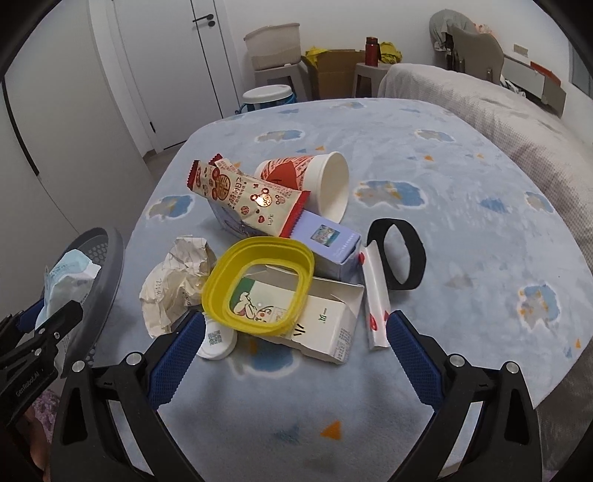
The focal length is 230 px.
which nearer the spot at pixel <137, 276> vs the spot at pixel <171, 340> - The spot at pixel <171, 340>.
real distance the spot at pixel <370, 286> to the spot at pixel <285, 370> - 9 cm.
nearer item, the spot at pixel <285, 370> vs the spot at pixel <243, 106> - The spot at pixel <285, 370>.
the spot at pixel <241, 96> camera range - 143 cm.
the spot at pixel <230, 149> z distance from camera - 37 cm.
